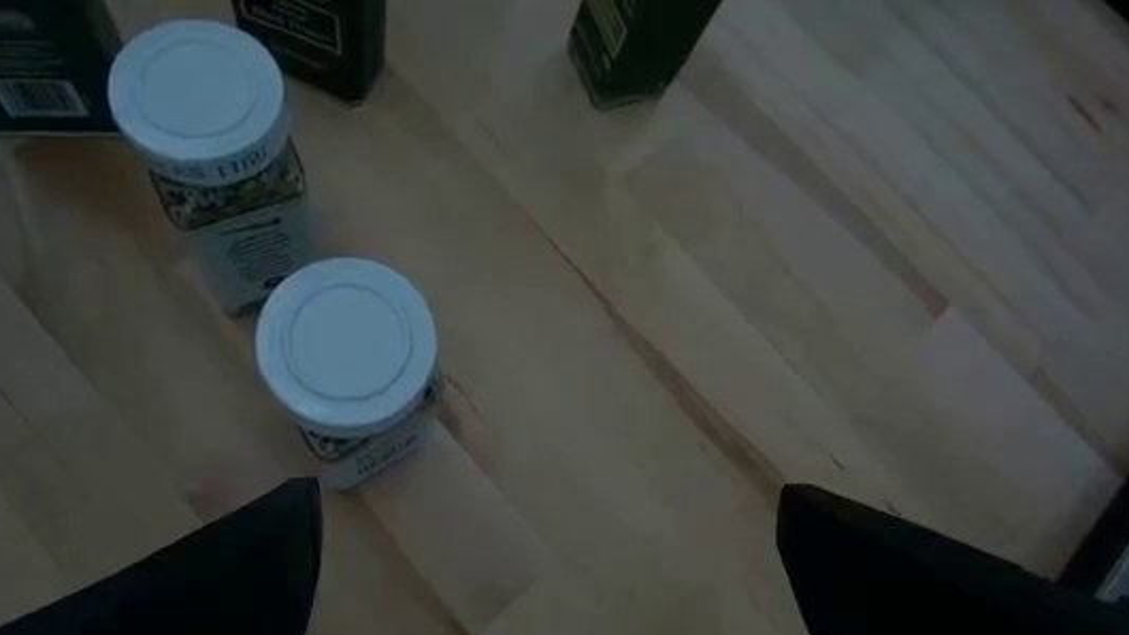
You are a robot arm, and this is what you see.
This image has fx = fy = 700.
Prompt: please estimate depth for the jar at x=197, y=82
Report lengths in mm.
Response: 184 mm

Prompt: Edge to edge, how wide is the lid at x=348, y=327, in mm?
Response: 44 mm

Prompt: Let me know the depth of the small black box at x=635, y=35. Report lengths in mm.
Response: 286 mm

Prompt: i need the depth for the lid at x=348, y=327
Report lengths in mm.
Response: 174 mm

